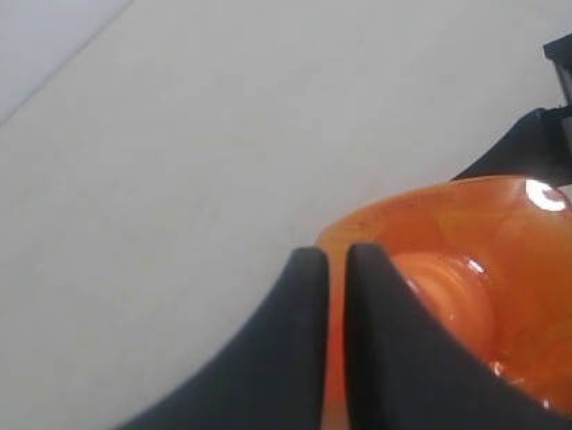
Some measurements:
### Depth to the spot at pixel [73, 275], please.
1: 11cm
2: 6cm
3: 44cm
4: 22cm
3

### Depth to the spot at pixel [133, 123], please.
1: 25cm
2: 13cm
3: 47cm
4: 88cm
3

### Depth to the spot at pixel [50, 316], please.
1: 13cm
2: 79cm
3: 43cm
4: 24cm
3

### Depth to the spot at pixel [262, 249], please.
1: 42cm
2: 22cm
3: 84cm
1

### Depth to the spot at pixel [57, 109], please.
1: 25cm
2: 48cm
2

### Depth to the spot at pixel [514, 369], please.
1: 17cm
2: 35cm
1

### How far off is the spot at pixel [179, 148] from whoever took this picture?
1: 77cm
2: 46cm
2

